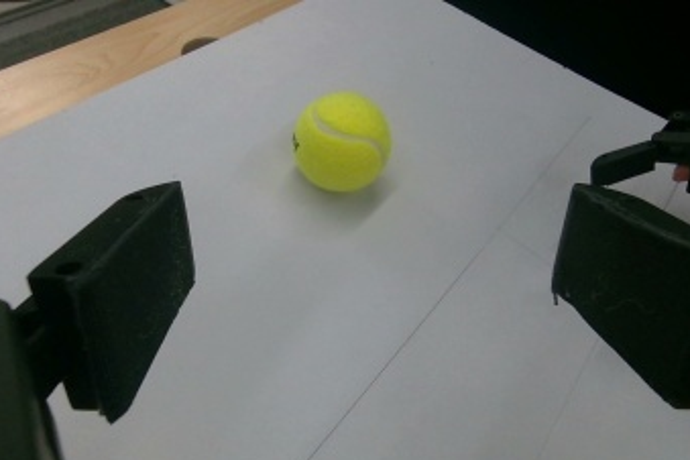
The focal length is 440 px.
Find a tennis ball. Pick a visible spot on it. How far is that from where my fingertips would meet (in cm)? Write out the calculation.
Where the fingertips would meet: at (365, 225), depth ≈ 10.8 cm
Tennis ball: at (340, 137), depth ≈ 27.3 cm
Ahead = object depth - fingertip depth = 27.3 - 10.8 = 16.5 cm
Right of the fingertips ≈ -0.8 cm
Down from the fingertips ≈ -6.1 cm
Distance = sqrt(ahead^2 + right^2 + down^2) = sqrt(16.5^2 + (-0.8)^2 + (-6.1)^2) = 17.6 cm
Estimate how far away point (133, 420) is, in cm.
21.6
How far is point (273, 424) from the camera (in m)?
0.225
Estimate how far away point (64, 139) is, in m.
0.314
